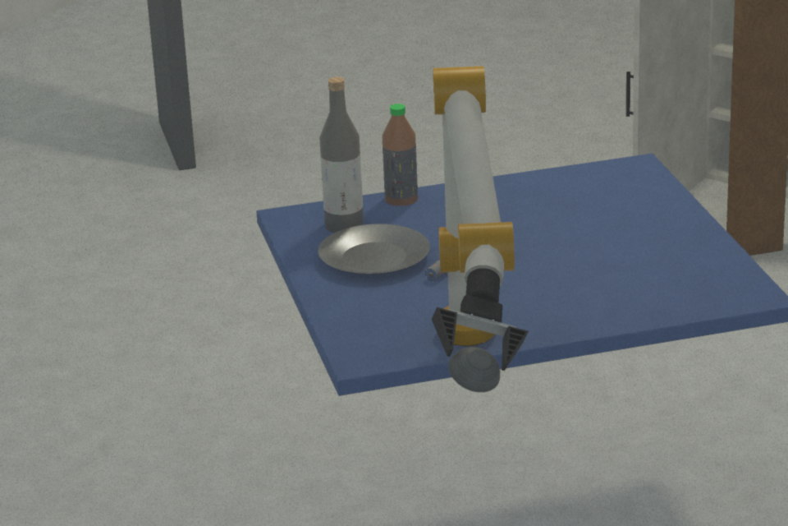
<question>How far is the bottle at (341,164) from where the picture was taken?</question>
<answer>I'd estimate 3.88 meters.</answer>
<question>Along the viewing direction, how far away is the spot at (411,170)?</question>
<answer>That's 4.02 meters.</answer>
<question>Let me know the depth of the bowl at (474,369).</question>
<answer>3.03 meters, roughly.</answer>
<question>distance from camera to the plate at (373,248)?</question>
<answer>About 3.87 meters.</answer>
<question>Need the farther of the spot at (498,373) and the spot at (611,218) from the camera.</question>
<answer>The more distant is the spot at (611,218).</answer>
